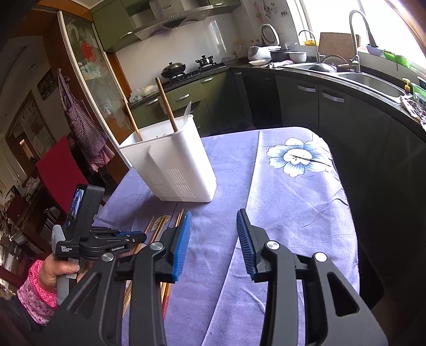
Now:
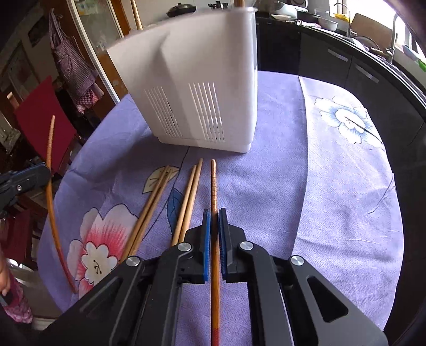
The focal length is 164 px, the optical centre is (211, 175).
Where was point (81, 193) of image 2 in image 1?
hidden
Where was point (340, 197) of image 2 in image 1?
[273, 219]
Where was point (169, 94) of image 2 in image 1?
[158, 174]
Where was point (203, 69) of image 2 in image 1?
[171, 162]
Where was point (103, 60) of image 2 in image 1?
[111, 123]
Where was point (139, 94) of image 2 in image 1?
[143, 174]
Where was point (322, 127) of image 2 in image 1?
[268, 171]
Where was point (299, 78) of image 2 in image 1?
[259, 132]
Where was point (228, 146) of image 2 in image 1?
[198, 199]
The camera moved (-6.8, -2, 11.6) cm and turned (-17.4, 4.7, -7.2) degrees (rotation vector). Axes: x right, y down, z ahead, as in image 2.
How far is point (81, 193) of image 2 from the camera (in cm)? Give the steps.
In image 1: hidden, so can't triangulate
Depth ~ 20.1 cm
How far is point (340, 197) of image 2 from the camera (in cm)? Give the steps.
In image 1: (273, 219)
Lens distortion: too large to triangulate
Depth ~ 13.5 cm
